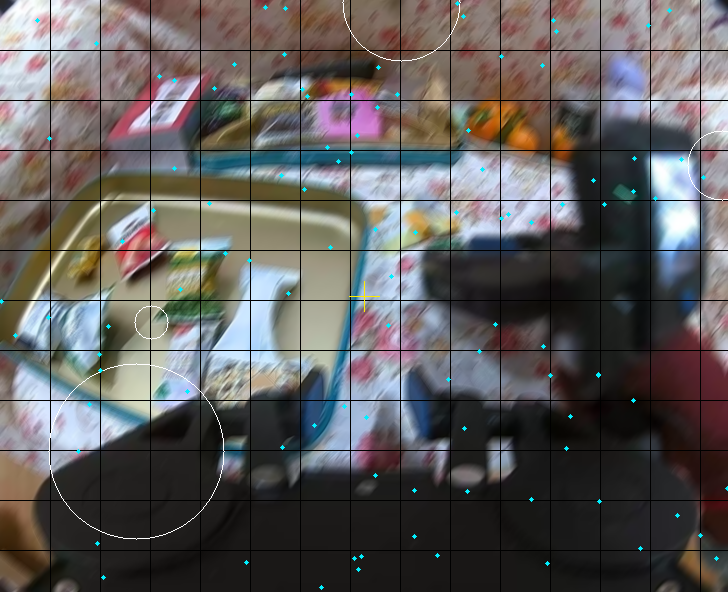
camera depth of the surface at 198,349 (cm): 18.9
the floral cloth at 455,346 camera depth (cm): 22.8
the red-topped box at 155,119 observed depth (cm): 28.2
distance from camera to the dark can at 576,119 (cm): 38.4
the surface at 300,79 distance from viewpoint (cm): 37.8
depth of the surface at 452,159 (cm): 34.5
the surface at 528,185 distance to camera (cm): 34.9
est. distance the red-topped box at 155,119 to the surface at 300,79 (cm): 19.6
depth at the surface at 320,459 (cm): 17.7
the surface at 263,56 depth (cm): 38.4
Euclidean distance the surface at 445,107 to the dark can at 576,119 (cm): 23.3
